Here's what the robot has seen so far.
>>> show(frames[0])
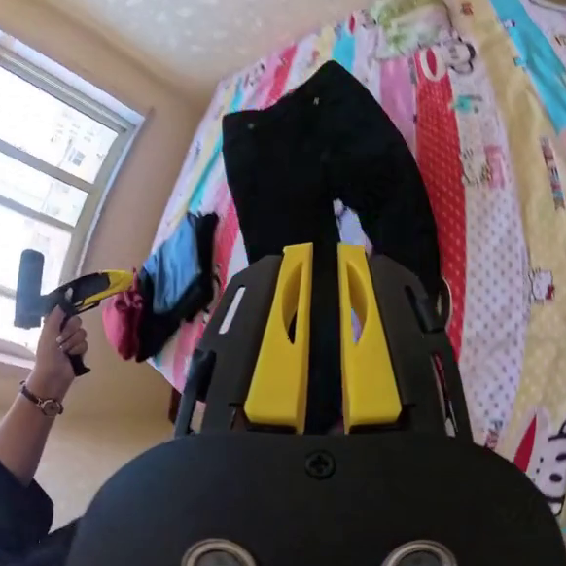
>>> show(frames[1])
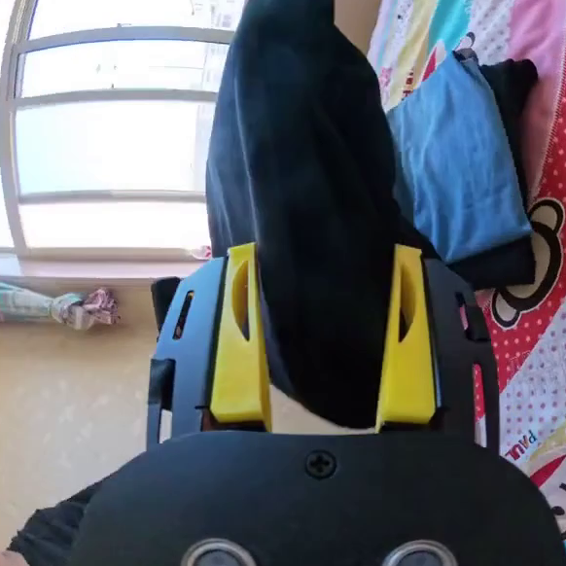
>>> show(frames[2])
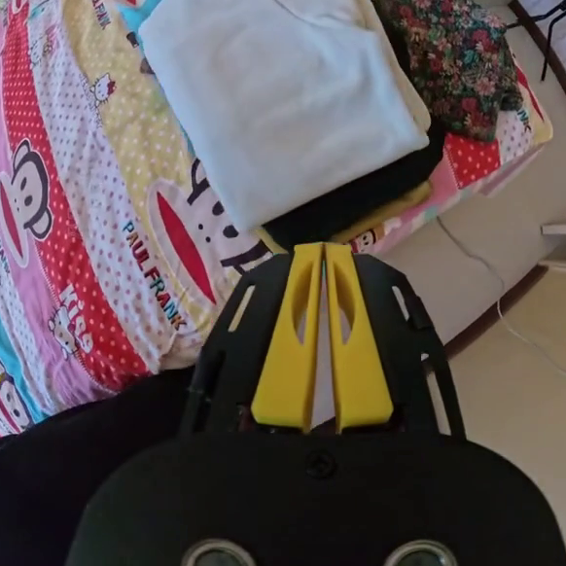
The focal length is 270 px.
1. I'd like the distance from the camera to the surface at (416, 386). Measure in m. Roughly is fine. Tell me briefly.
Around 0.06 m.
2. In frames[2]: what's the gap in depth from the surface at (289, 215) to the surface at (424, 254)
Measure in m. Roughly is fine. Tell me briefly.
0.64 m behind.
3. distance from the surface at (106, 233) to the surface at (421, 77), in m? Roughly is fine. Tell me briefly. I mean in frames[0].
Straight line: 1.71 m.
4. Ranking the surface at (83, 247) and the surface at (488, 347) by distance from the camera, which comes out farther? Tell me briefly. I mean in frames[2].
The surface at (488, 347) is the farther one.
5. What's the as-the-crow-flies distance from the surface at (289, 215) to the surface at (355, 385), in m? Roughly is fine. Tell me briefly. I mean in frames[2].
Around 0.22 m.
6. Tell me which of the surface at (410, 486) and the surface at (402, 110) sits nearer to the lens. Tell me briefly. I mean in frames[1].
The surface at (410, 486) is closer to the camera.
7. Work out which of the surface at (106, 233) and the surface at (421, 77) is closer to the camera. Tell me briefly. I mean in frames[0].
The surface at (421, 77) is nearer the lens.
